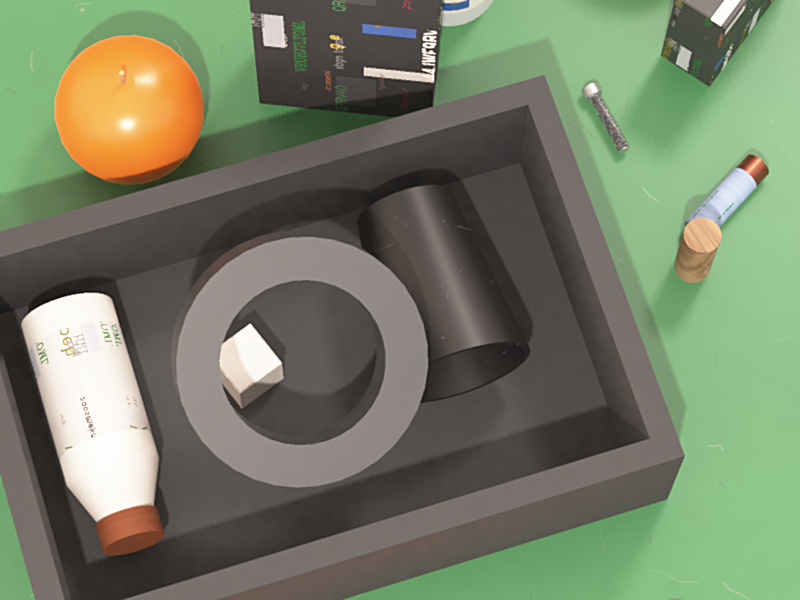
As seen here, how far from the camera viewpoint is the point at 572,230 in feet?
4.031

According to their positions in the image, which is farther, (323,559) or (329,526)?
(329,526)

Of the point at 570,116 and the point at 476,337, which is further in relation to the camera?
the point at 570,116

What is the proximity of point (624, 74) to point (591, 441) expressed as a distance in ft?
0.651

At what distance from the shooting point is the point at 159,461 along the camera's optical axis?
1259 mm

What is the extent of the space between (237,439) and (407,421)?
0.078 meters

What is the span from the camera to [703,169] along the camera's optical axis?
131.7 cm

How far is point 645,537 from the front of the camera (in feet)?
4.108

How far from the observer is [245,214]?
4.145 feet

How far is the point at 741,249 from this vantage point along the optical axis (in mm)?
1303

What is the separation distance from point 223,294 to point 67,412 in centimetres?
11.1

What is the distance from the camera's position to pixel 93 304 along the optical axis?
4.078ft

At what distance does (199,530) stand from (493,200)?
223 mm

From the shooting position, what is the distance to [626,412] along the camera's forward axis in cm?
122.8

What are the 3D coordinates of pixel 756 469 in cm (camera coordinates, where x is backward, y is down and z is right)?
(-126.4, 8.2, 17.3)

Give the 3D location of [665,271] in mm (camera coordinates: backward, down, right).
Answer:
(-1298, -14, 133)

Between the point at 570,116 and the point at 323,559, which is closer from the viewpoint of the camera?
the point at 323,559
